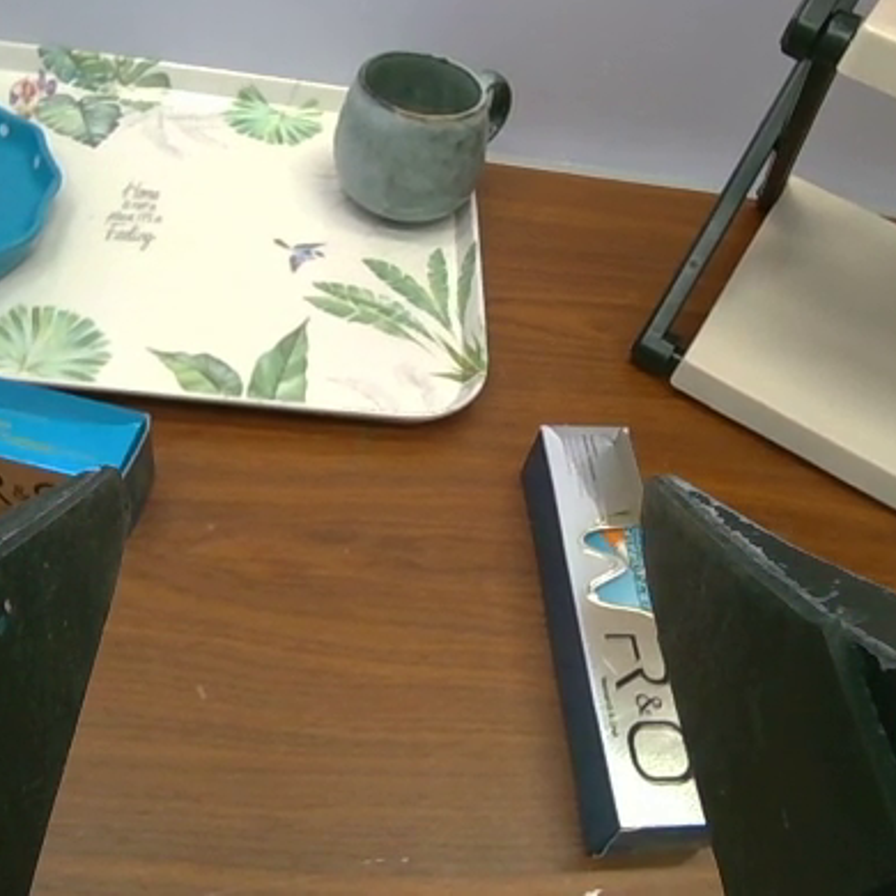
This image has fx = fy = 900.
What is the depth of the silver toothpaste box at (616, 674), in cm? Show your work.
True size ≈ 18.4 cm
Endpoints: (575, 428), (646, 847)
Apparent size = √((646 - 575)² + (847 - 428)²) = 425 px
Depth = focal length × true size / apparent size = 900 × 18.4 / 425 = 39.0 cm
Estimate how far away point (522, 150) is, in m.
0.685
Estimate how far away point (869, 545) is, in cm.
47.8
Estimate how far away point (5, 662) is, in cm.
10.4
